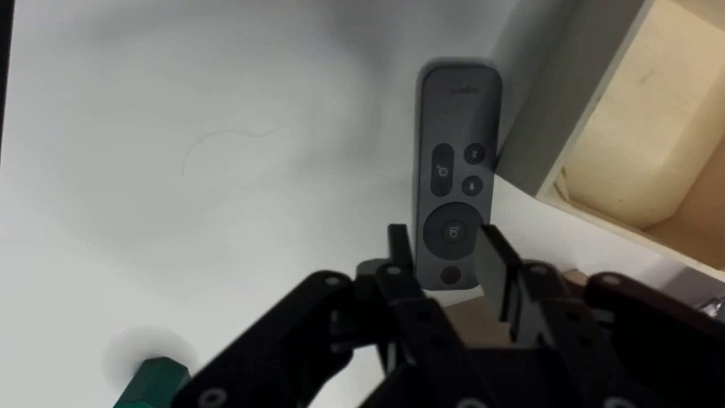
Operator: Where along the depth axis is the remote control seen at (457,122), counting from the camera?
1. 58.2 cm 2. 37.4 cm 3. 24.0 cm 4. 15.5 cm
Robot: 3.
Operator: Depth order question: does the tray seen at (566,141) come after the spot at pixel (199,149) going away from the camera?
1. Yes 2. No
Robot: 2.
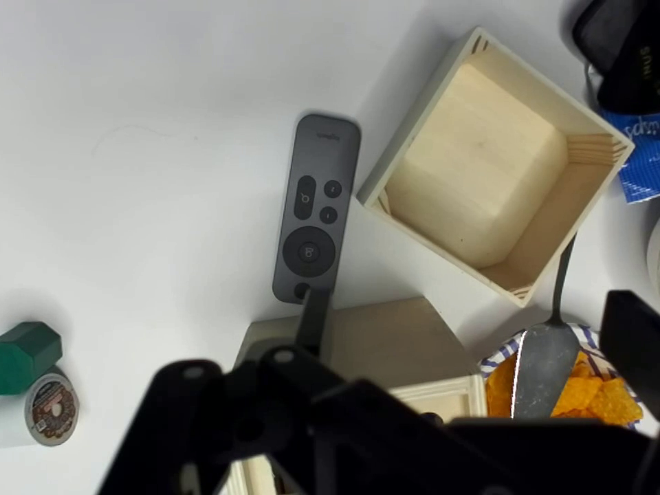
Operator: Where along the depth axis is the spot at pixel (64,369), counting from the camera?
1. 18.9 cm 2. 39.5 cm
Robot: 2.
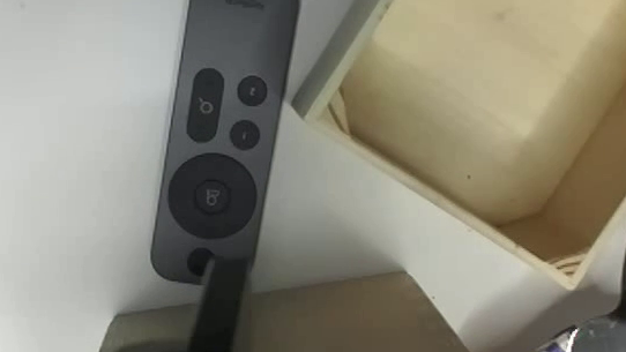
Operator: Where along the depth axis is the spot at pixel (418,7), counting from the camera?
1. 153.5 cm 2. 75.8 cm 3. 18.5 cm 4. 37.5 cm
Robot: 4.
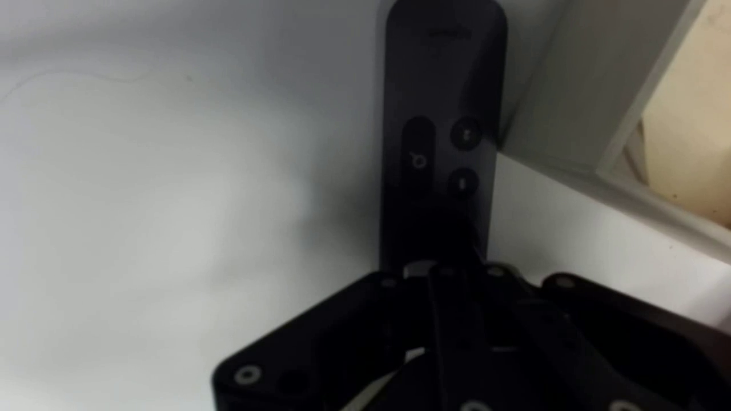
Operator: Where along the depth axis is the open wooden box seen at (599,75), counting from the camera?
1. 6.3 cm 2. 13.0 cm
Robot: 2.
